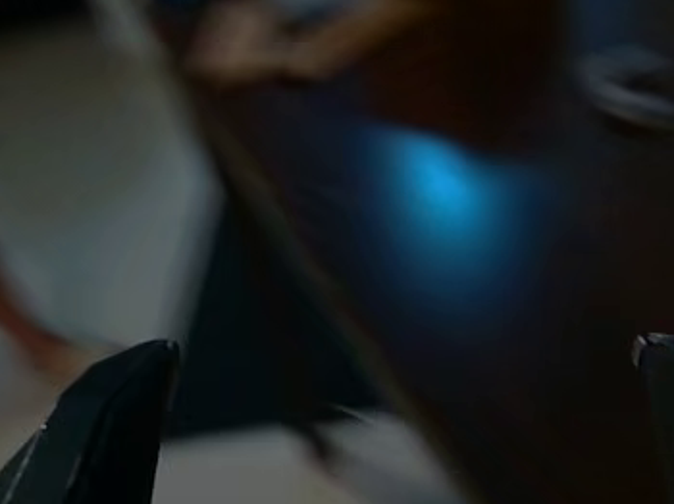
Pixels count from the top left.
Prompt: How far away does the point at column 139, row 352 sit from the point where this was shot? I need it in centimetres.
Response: 10.5 centimetres

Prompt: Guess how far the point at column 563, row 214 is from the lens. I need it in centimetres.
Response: 32.3 centimetres

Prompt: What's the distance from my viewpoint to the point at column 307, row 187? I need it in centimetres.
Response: 39.4 centimetres

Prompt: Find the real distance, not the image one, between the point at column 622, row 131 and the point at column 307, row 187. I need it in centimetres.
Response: 15.5 centimetres

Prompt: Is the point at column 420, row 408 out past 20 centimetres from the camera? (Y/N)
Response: Y

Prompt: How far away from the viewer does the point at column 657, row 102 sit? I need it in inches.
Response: 14.9 inches

